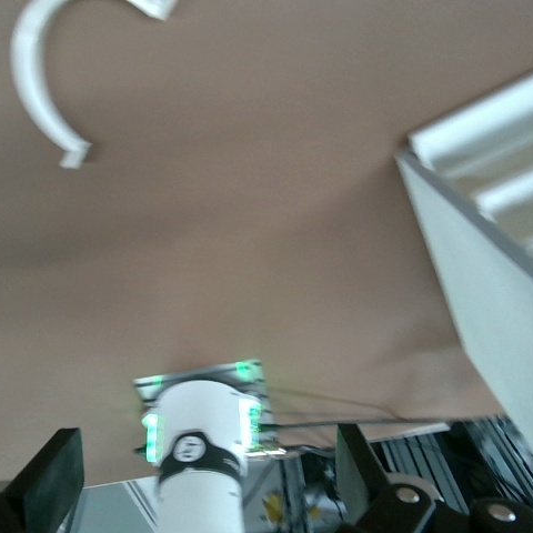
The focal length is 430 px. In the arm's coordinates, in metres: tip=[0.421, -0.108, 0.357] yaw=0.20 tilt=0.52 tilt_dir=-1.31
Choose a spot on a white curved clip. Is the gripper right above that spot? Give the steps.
White curved clip: at (33, 21)
Spot straight below the gripper: (214, 137)
Gap right in the picture ~ -0.156 m
Gap up in the picture ~ 0.113 m
Picture right, in the arm's axes = (cos(yaw), sin(yaw)) = (cos(0.20), sin(0.20)) = (0.980, 0.199)
Picture up, in the arm's axes = (-sin(yaw), cos(yaw)) = (-0.199, 0.980)
Move = gap right * picture right + gap up * picture up = -0.156 * (0.980, 0.199) + 0.113 * (-0.199, 0.980) = (-0.175, 0.080) m
New position = tip + move = (0.421, -0.108) + (-0.175, 0.080) = (0.246, -0.028) m
Distance to move = sqrt((-0.175)**2 + 0.080**2) = 0.192 m
Lined up (within 0.02 m)? 0.192 >= 0.02, so no
